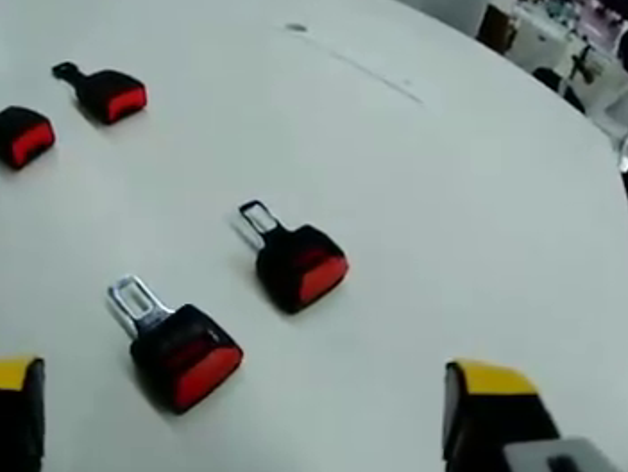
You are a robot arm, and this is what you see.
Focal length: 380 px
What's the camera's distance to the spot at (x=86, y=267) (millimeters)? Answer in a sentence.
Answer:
The distance from the camera to the spot at (x=86, y=267) is 219 mm.
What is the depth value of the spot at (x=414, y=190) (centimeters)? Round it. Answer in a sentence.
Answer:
The spot at (x=414, y=190) appears at a camera distance of 37 cm.
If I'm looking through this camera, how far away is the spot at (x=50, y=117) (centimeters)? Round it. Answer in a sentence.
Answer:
The z-distance from the camera to the spot at (x=50, y=117) is 29 cm.
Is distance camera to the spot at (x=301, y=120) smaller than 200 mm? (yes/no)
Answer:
No.
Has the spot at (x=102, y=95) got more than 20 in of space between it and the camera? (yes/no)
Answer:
No.
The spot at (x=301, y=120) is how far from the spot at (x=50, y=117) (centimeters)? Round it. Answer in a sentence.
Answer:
The segment joining the spot at (x=50, y=117) and the spot at (x=301, y=120) has a length of 26 cm.
